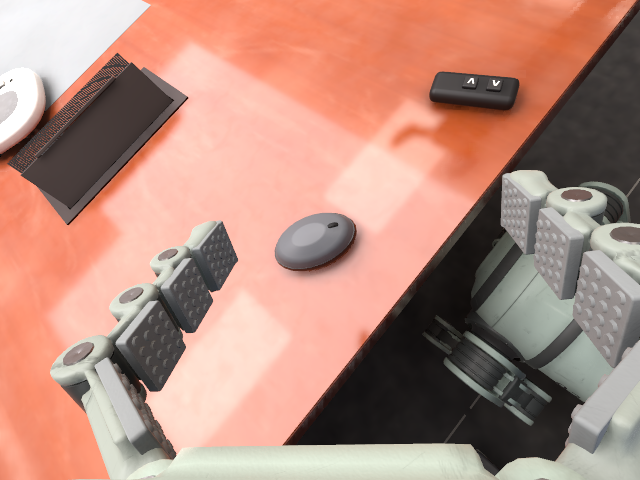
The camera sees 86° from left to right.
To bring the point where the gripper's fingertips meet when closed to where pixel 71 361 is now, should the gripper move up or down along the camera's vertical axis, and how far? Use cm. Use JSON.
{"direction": "down", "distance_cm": 4.0}

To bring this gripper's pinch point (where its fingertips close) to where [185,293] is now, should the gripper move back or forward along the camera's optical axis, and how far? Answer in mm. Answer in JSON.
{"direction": "back", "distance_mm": 25}

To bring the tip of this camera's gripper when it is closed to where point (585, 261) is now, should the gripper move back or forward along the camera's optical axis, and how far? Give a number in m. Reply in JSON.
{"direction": "back", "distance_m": 0.064}

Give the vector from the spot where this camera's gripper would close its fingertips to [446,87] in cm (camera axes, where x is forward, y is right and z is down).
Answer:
(25.7, 13.4, -17.1)

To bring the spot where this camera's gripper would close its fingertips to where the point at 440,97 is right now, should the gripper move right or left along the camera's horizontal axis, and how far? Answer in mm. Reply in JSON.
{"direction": "right", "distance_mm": 128}

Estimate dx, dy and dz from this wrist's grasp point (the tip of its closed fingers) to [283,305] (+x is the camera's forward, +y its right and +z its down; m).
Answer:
(0.239, -0.056, 0.082)

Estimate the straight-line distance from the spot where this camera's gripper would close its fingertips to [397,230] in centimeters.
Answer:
24.5

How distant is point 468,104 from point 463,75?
0.115 feet

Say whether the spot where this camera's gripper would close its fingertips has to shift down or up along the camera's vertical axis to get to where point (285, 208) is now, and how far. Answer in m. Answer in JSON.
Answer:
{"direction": "up", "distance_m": 0.031}

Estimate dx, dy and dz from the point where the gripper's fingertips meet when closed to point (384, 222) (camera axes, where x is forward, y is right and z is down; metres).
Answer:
(0.241, 0.058, -0.012)

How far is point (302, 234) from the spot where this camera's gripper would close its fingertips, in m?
0.227

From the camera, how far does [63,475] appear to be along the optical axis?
0.387m

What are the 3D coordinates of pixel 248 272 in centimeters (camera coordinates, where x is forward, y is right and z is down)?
(41.3, -8.6, 3.9)

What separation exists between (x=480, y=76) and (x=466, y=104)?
0.110ft

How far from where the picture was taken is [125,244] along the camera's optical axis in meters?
0.477

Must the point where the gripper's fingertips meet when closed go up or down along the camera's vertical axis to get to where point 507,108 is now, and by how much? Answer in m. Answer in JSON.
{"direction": "up", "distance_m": 0.140}

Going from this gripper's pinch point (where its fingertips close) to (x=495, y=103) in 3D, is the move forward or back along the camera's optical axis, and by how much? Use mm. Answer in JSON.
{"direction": "forward", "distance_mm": 240}

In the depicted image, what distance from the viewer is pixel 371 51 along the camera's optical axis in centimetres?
48.0

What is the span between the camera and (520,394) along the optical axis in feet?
2.074

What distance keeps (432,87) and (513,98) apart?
89mm
